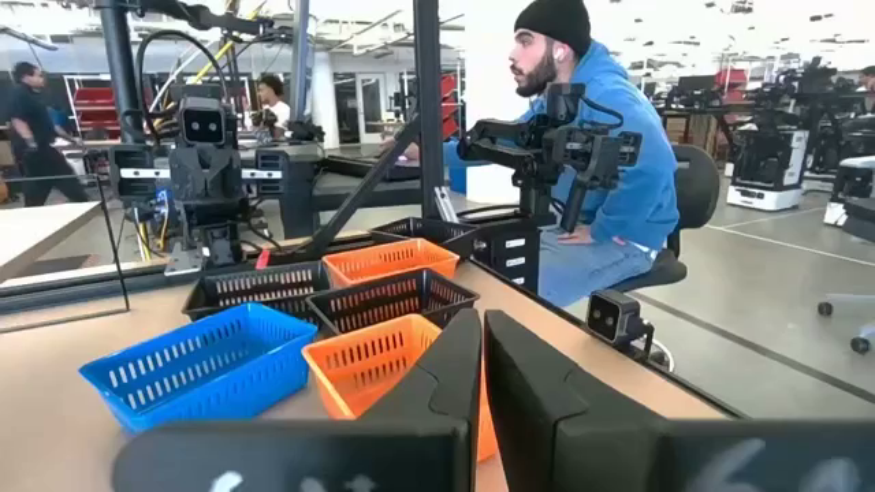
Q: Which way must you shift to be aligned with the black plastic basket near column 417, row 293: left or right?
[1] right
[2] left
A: 2
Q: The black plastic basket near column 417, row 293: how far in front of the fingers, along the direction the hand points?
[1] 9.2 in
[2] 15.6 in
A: 2
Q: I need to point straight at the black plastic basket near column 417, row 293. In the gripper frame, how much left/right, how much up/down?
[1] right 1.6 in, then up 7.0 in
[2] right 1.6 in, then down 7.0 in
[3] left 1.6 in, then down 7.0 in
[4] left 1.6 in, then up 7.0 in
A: 3
